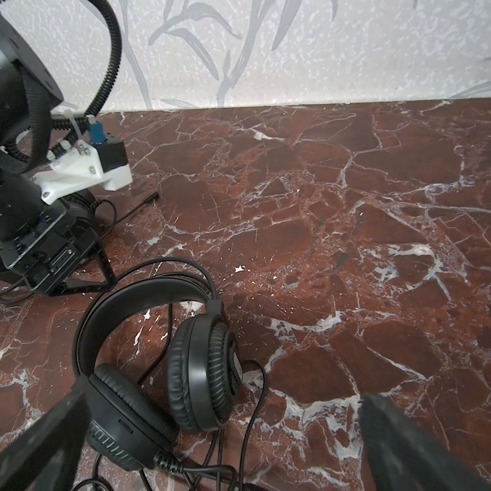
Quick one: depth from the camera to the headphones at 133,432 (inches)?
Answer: It's 9.2 inches away.
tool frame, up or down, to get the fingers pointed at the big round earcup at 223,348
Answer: Move down.
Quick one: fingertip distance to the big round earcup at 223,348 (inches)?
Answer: The gap is 6.4 inches.
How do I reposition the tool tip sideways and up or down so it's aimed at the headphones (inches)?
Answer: Move 2.8 inches left and 5.8 inches down.
